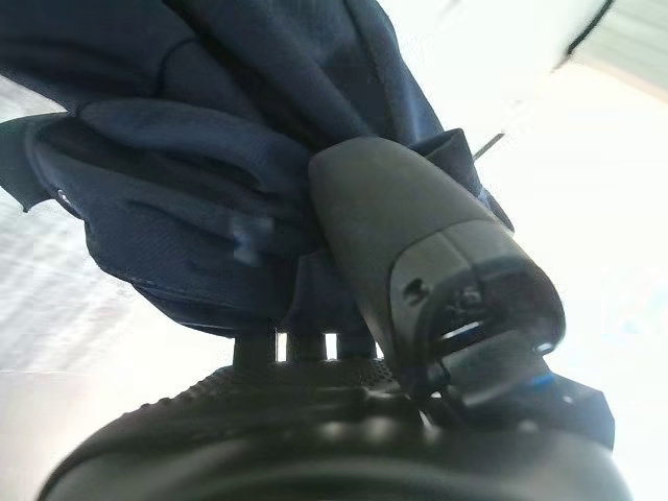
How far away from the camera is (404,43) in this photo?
135.0 centimetres

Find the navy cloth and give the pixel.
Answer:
(189,156)
